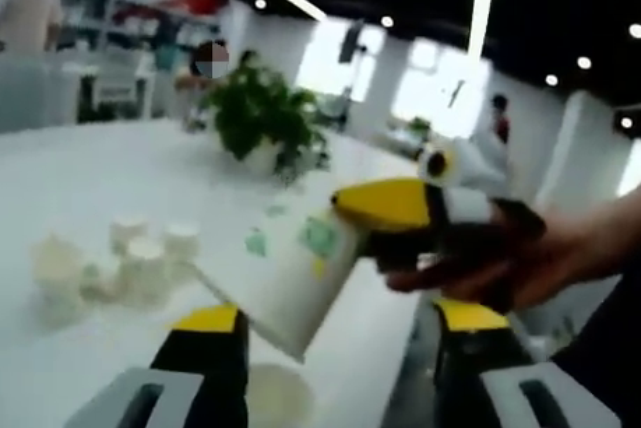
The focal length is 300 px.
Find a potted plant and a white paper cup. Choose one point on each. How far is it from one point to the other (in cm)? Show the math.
Potted plant: pixel (266, 127), depth ≈ 79.4 cm
White paper cup: pixel (288, 274), depth ≈ 11.6 cm
Difference across the image ≈ 24.3 cm
Depth difference = 79.4 − 11.6 = 67.8 cm
Total distance = √(difference across the image² + depth difference²) = √(24.3² + 67.8²) = 72.0 cm
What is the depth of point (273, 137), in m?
0.826
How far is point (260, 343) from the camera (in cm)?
33.5
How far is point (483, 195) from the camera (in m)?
0.171
